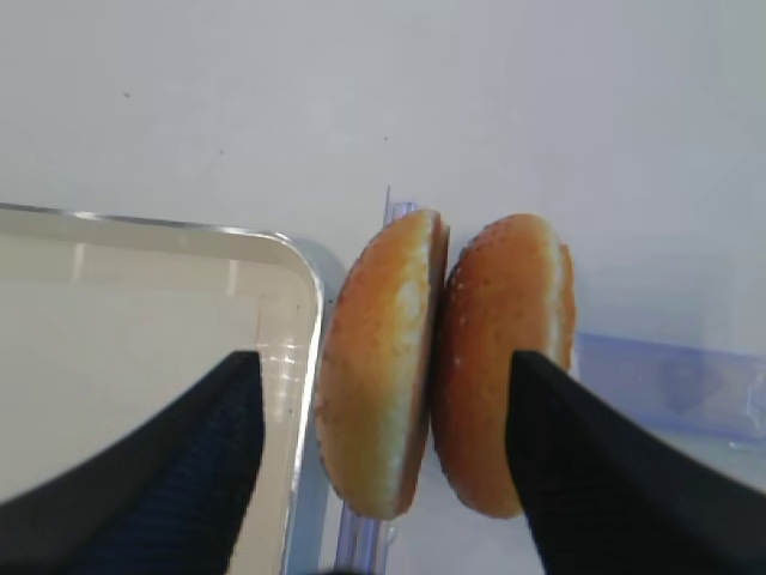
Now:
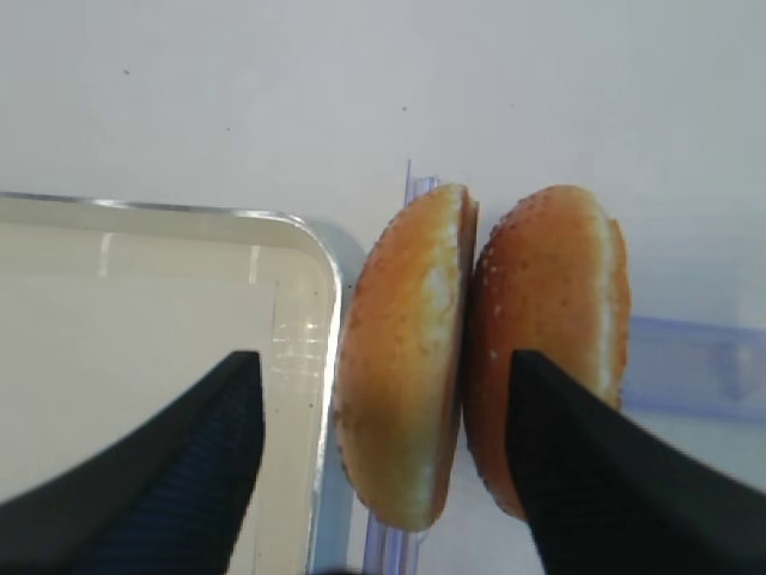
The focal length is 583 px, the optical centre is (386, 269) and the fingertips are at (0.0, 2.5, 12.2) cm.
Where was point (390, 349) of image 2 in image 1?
[367, 351]
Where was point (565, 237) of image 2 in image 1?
[521, 259]
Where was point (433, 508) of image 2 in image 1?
[401, 497]
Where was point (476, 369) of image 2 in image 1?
[443, 375]
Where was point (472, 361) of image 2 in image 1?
[439, 367]
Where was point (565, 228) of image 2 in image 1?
[522, 251]
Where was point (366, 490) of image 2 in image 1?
[341, 480]
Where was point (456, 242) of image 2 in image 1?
[427, 260]
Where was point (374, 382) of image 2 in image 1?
[351, 380]
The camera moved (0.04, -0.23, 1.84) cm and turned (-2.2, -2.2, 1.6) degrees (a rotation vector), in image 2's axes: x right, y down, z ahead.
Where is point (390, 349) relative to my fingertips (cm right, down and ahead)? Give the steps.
Match in image 1: (367, 351)
Lens distortion: small
Corrected for the turn = (367, 351) rotated by (2.2, 2.2, -1.6) degrees = (391, 328)
Disparity in y = 328 - 349 = -21 px
Pixels from centre = 328 - 269 = 59 px
Depth = (focal length × move down - pixels from centre × move ahead) / disparity = (583 × (-0.23) - 59 × 1.84) / (-21) = (-134.09 - 108.56) / (-21) = -242.65 / (-21) = 11.6 cm
Right of the camera = (x - centre x) × depth / focal length = (390 - 386) × 11.6 / 583 = 0.1 cm
Down from the camera = (y - centre y) × depth / focal length = (349 - 269) × 11.6 / 583 = 1.6 cm
Offset = (right, down, depth) - fingertips = (0.1, 1.6, 11.6) - (0.0, 2.5, 12.2) = (0.1, -0.9, -0.6) cm
Between the fingers? maybe
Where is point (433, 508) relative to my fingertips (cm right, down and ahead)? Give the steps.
Match in image 1: (401, 497)
Lens distortion: small
Corrected for the turn = (401, 497) rotated by (2.2, 2.2, -1.6) degrees = (429, 471)
Disparity in y = 471 - 508 = -37 px
Pixels from centre = 471 - 269 = 202 px
Depth = (focal length × move down - pixels from centre × move ahead) / disparity = (583 × (-0.23) - 202 × 1.84) / (-37) = (-134.09 - 371.68) / (-37) = -505.77 / (-37) = 13.7 cm
Right of the camera = (x - centre x) × depth / focal length = (433 - 386) × 13.7 / 583 = 1.1 cm
Down from the camera = (y - centre y) × depth / focal length = (508 - 269) × 13.7 / 583 = 5.6 cm
Offset = (right, down, depth) - fingertips = (1.1, 5.6, 13.7) - (0.0, 2.5, 12.2) = (1.1, 3.1, 1.5) cm
Between the fingers? no
